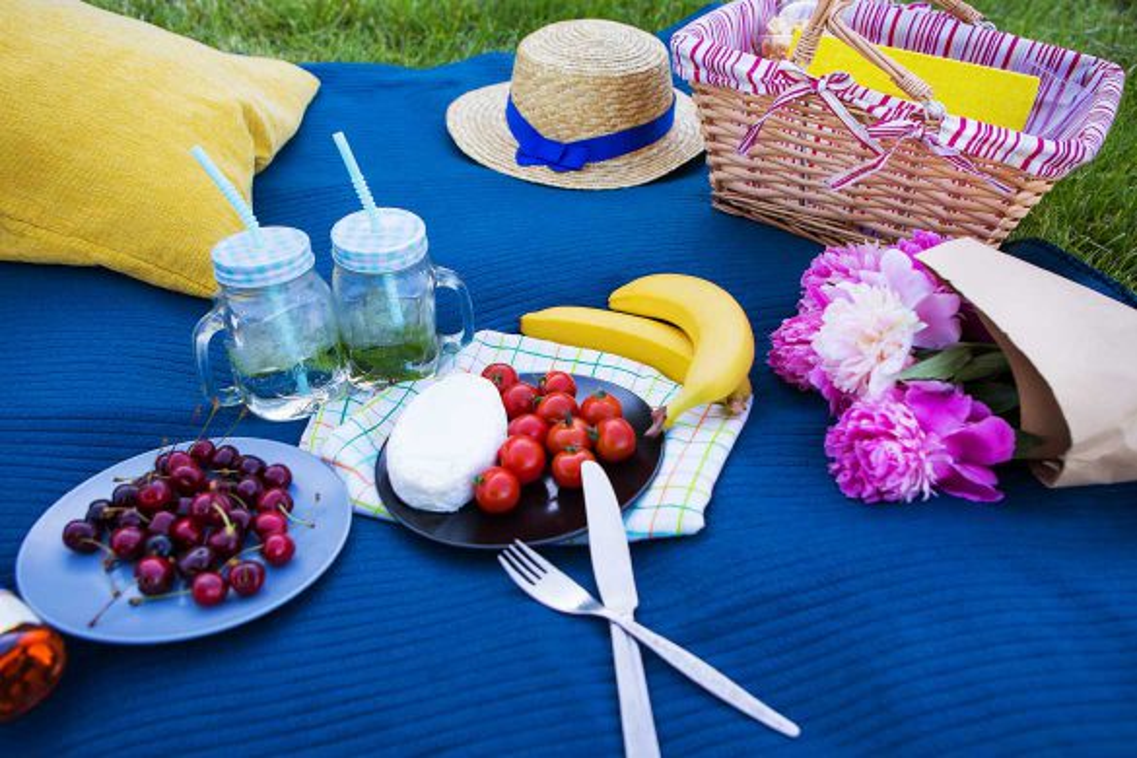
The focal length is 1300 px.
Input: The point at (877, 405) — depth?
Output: 0.935 m
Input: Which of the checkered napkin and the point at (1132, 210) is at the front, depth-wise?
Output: the checkered napkin
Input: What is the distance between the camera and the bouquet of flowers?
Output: 0.949 m
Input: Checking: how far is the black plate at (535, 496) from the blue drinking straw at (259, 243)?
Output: 0.268 m
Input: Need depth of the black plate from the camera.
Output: 0.926 m
